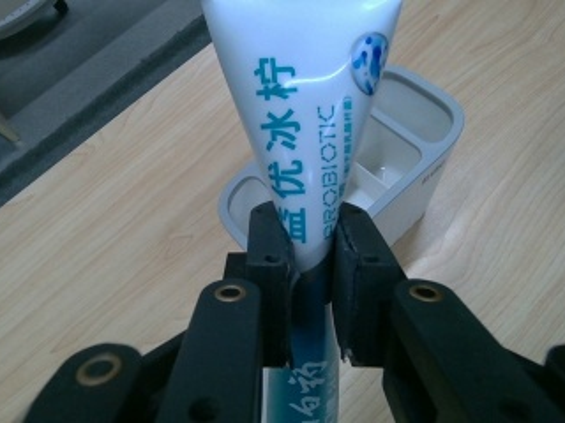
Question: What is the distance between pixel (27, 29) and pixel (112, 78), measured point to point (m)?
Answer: 0.60 m

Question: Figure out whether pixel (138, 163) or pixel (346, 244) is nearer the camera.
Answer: pixel (346, 244)

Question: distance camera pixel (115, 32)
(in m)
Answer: 1.47 m

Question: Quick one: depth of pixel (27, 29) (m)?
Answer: 1.58 m

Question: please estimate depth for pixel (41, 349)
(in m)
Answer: 0.33 m

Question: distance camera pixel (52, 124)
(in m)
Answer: 1.32 m

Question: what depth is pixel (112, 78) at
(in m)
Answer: 1.36 m

